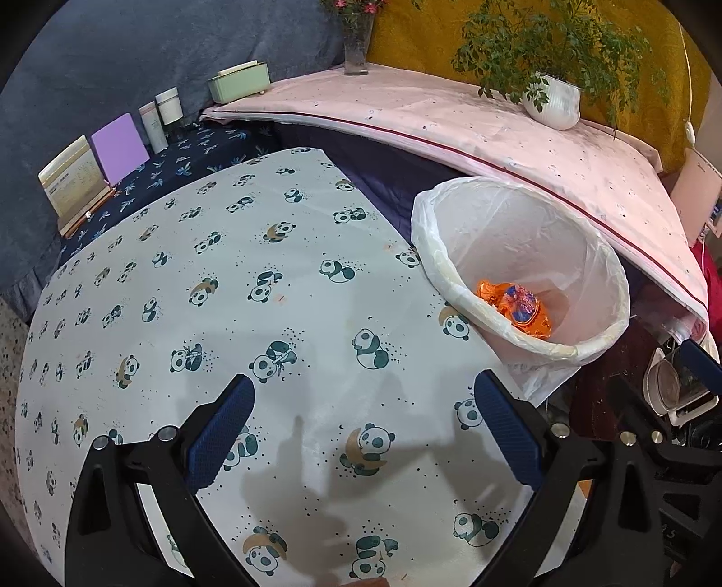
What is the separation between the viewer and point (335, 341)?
0.201m

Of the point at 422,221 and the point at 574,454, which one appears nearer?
the point at 574,454

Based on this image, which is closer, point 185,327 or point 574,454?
point 574,454

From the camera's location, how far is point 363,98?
0.543 meters

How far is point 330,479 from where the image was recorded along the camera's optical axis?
14.2cm

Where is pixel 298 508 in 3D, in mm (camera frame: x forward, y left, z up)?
(130, 39, -132)

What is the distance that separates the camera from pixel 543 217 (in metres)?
0.311

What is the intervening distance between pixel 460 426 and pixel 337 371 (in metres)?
0.091

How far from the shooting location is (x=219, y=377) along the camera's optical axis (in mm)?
185

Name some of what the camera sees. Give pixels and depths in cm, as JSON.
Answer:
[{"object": "orange wrapper", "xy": [517, 306], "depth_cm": 33.6}, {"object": "panda cloth", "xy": [252, 288], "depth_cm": 23.6}, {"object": "bin", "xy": [532, 234], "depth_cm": 33.8}]

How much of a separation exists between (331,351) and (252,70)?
3.003ft

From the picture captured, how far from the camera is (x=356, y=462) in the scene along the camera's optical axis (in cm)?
14.9

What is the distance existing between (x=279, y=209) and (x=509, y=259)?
0.338 meters

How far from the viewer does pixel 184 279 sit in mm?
249

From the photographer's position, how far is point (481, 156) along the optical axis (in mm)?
327

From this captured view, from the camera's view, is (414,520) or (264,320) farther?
(264,320)

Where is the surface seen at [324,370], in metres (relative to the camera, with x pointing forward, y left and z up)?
(0.188, 0.026, -0.054)

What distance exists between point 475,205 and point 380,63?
1.052 meters
